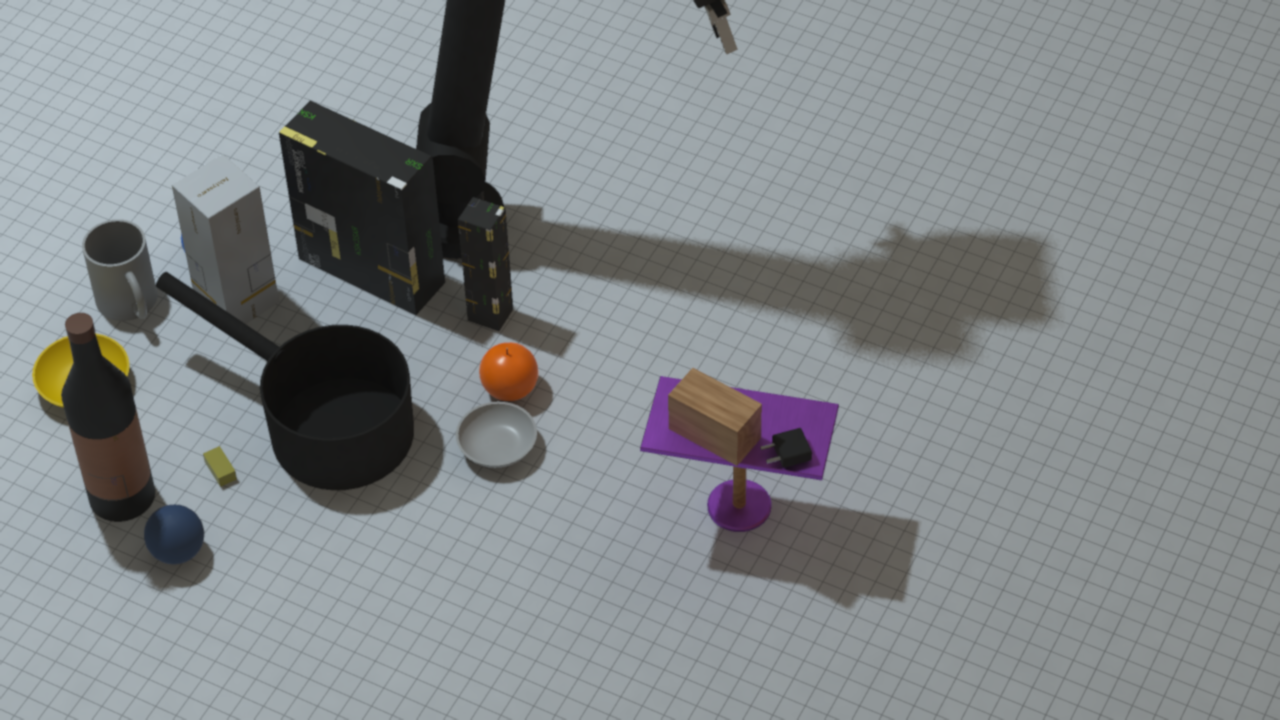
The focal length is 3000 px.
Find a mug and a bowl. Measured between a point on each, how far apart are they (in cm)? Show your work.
Mug: pixel (120, 270), depth ≈ 351.3 cm
Bowl: pixel (496, 434), depth ≈ 345.3 cm
Gap across the image ≈ 48.2 cm
Depth gap = 351.3 - 345.3 = 6.0 cm
Total distance = √(gap across the image² + depth gap²) = √(48.2² + 6.0²) = 48.6 cm
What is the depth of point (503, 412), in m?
3.461
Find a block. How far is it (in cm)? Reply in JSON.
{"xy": [220, 466], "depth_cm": 341.6}
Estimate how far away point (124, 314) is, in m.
3.572
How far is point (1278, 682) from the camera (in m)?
3.220
